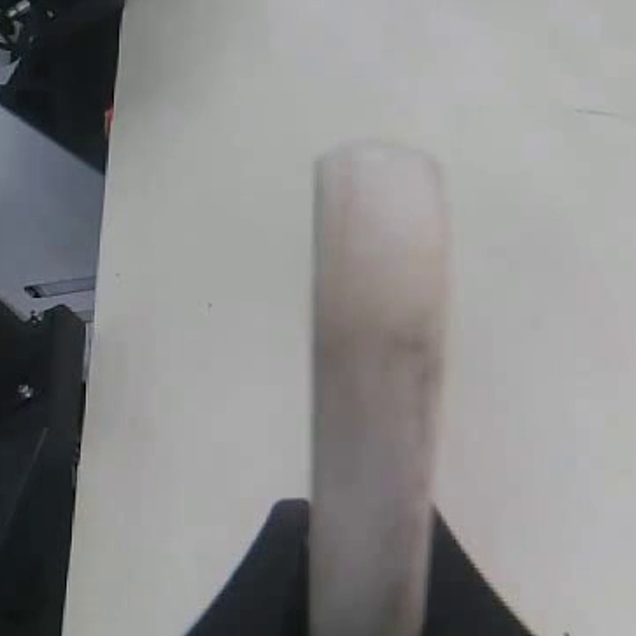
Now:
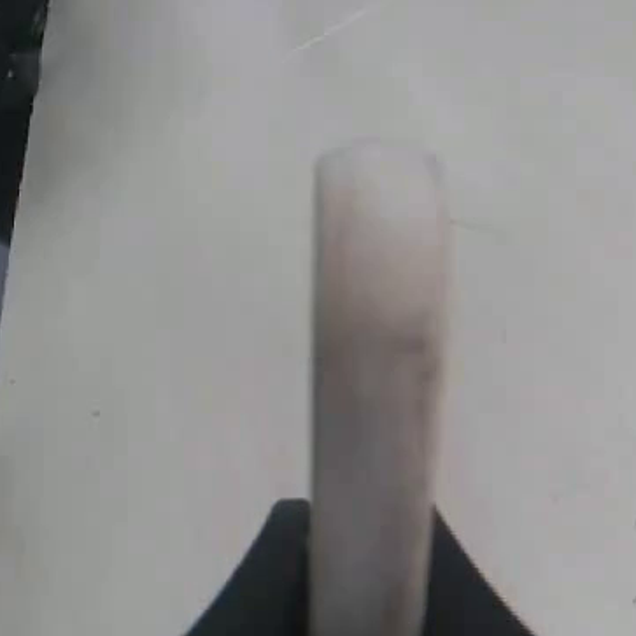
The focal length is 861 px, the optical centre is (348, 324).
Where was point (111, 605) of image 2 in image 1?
[236, 491]
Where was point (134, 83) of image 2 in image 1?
out of view
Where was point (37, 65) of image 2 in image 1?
out of view
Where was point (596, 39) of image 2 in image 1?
out of view
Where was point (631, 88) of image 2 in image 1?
out of view
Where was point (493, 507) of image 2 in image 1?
out of view
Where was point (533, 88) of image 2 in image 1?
out of view
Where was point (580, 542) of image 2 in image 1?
out of view
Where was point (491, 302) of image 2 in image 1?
out of view
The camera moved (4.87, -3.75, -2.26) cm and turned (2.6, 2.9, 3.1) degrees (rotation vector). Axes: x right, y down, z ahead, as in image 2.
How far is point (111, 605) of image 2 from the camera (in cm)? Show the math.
Match in image 1: (236, 491)
Lens distortion: small
Corrected for the turn = (236, 491) rotated by (-2.6, -2.9, -3.1) degrees = (200, 541)
Disparity in x = 200 - 111 = 89 px
Pixels from centre = 200 - 348 = -148 px
Depth = (focal length * move right - pixels from centre * move ahead) / disparity = (861 * 4.87 - (-148) * (-2.26)) / 89 = (4193.07 - 334.48) / 89 = 3858.59 / 89 = 43.4 cm
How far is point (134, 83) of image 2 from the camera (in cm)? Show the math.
Match in image 1: out of view, so can't triangulate
Depth by eye ≈ 95.2 cm
